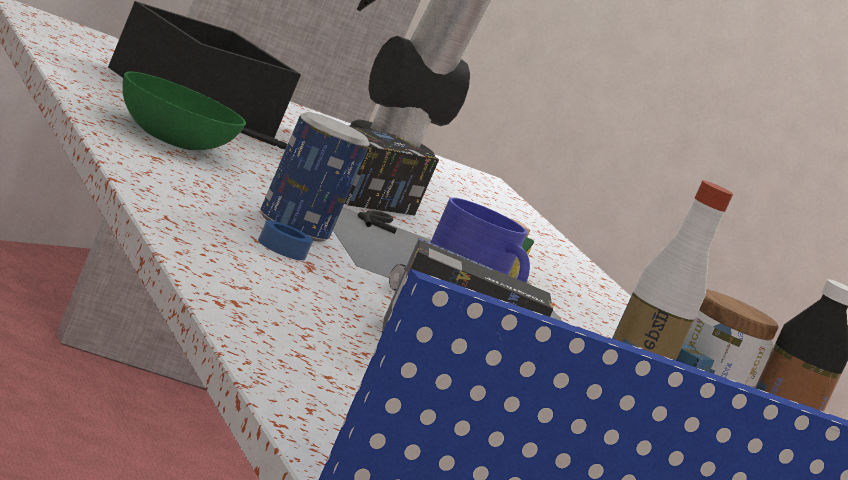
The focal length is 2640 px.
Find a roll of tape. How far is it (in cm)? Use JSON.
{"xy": [285, 240], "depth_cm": 245.8}
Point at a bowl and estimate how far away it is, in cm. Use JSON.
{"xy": [179, 113], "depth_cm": 270.4}
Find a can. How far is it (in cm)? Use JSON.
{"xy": [315, 175], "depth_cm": 255.8}
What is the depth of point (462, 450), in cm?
174.0
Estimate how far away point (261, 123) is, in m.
3.006
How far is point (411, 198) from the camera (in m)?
2.923
